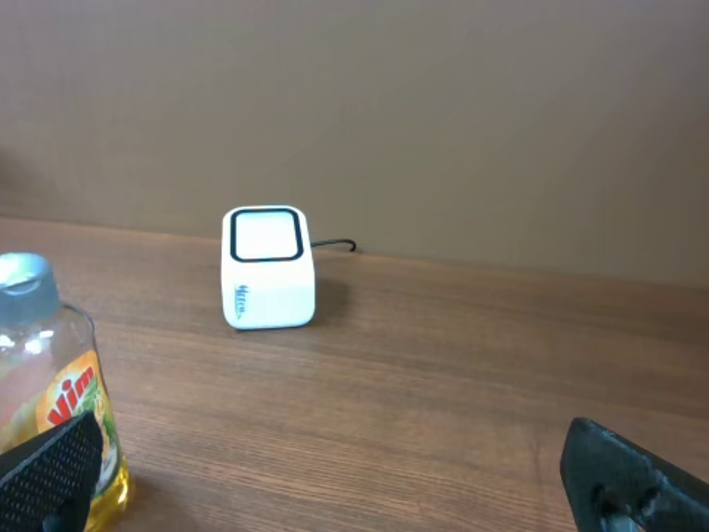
Input: Which has more distance from the camera: point (x=674, y=421) or point (x=201, y=178)?
(A) point (x=674, y=421)
(B) point (x=201, y=178)
Output: B
Input: Please tell me the depth of point (x=269, y=152) as seen from the camera.
(A) 1.07 m
(B) 0.61 m
Output: B
Input: How far away does point (x=647, y=486) sit from the point where this was shot?
(A) 0.14 m
(B) 0.02 m
(C) 0.04 m
(D) 0.07 m
Output: D
